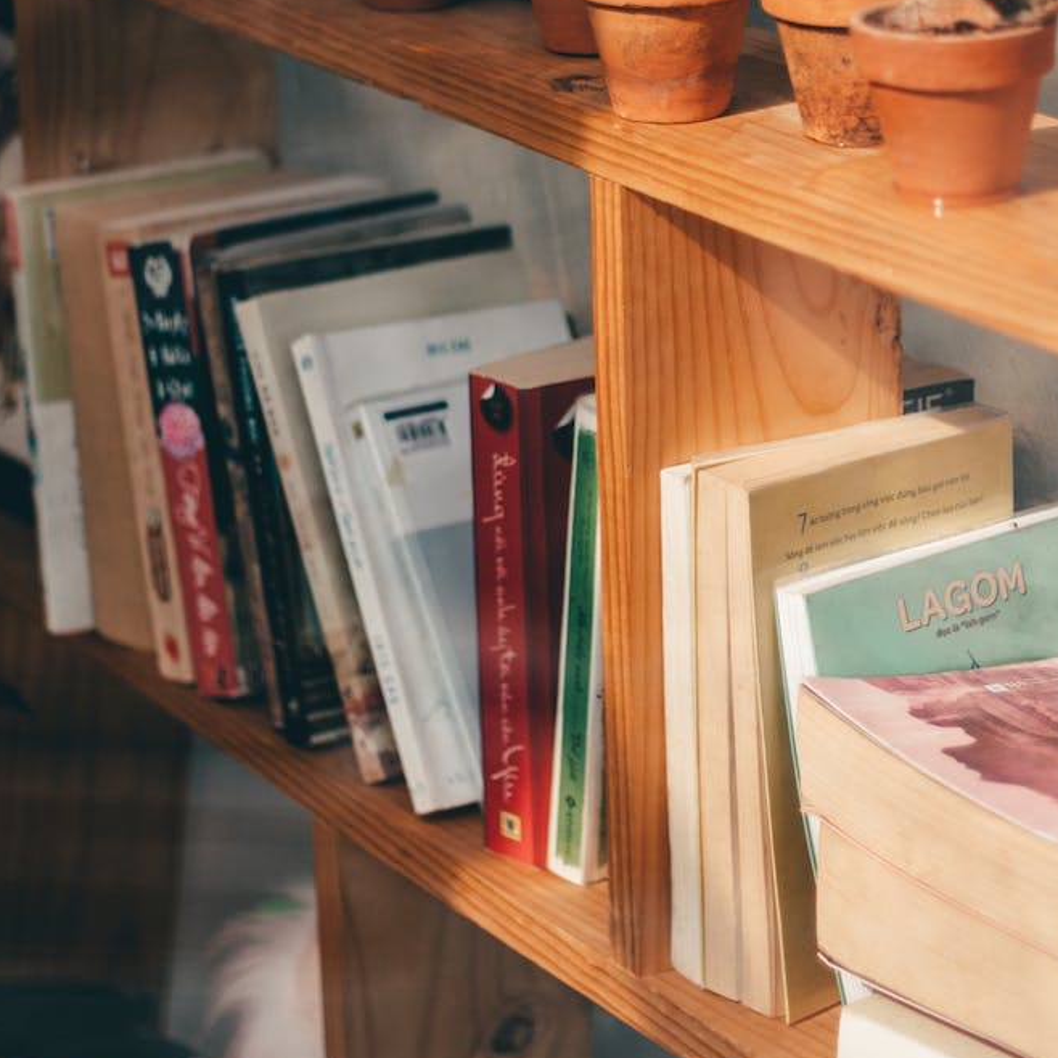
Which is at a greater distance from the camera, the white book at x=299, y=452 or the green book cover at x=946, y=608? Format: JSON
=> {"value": "white book"}
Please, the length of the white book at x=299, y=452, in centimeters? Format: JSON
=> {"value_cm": 20.5}
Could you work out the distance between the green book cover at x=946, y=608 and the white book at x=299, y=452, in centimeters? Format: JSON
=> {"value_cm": 30.8}
